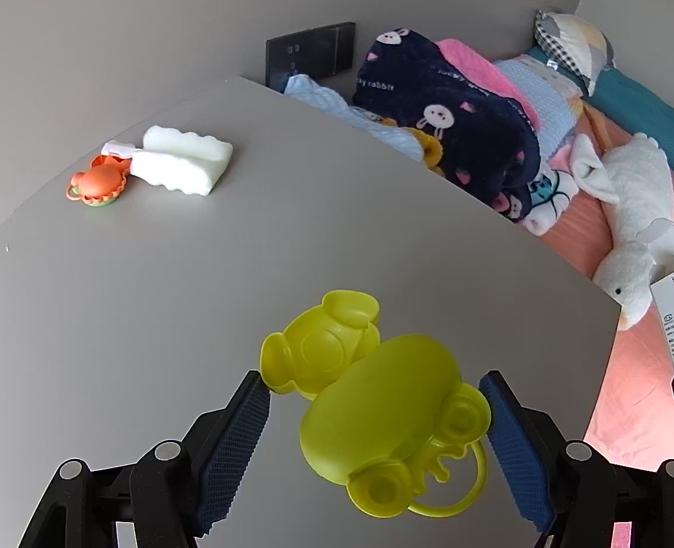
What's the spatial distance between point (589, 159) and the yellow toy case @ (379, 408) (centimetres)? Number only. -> 94.6
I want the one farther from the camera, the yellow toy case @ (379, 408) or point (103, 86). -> point (103, 86)
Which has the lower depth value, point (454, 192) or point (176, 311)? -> point (176, 311)
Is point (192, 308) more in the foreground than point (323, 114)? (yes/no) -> yes
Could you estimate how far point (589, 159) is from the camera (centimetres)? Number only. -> 72.5
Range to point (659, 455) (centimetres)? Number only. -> 55.0
